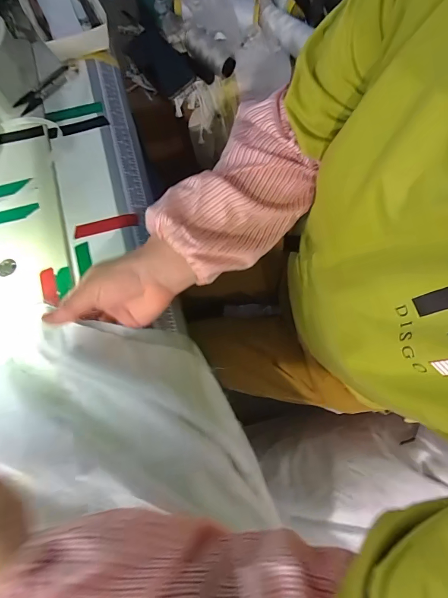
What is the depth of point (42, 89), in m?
0.447
